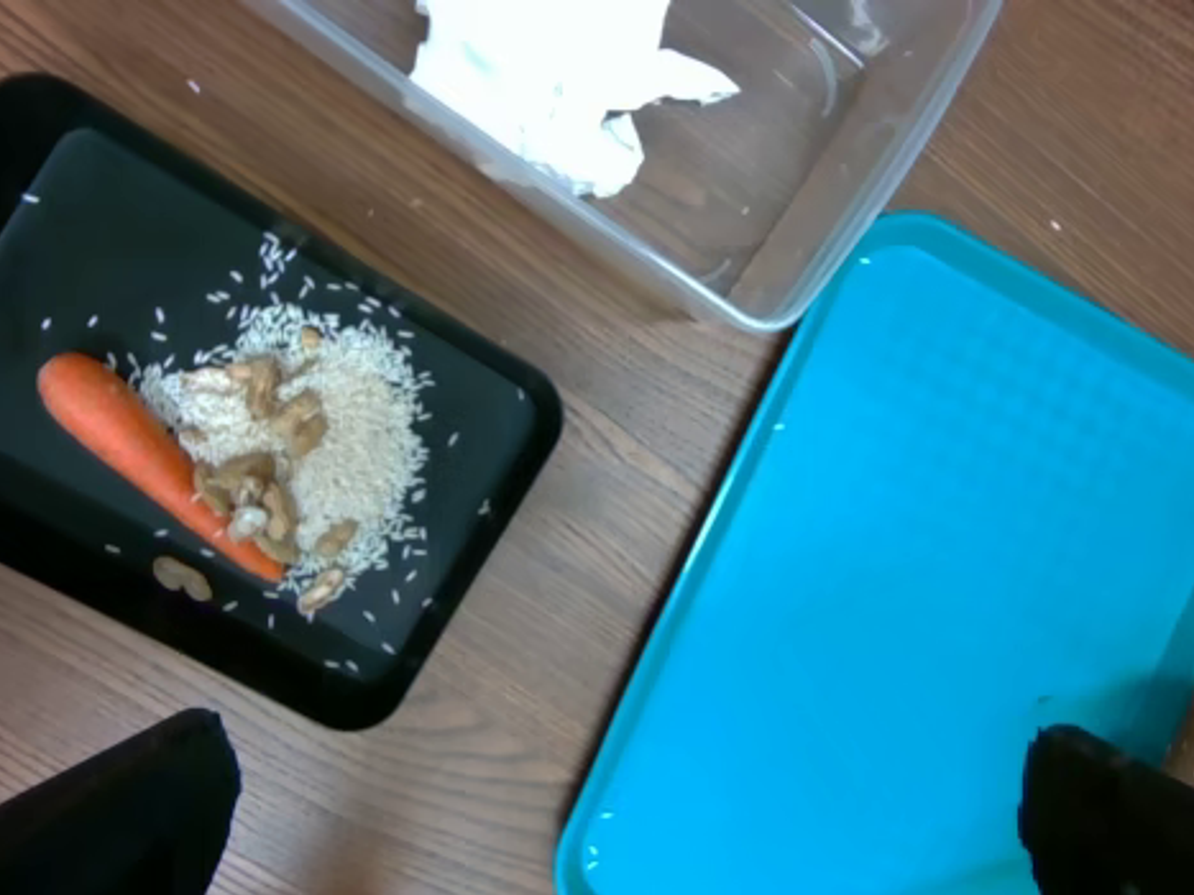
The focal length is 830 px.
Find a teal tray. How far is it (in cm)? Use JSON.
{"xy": [1006, 487], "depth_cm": 45.8}
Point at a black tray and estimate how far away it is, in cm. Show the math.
Position in the image: (70, 228)
Endpoints: (69, 594), (294, 226)
Apparent size = √((294 − 69)² + (594 − 226)²) = 431 px
Real size ≈ 19.9 cm
Distance from the camera = focal length × real size / apparent size = 830 × 19.9 / 431 = 38.3 cm
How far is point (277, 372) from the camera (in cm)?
38.4
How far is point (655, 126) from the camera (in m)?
0.41
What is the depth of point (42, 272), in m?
0.37
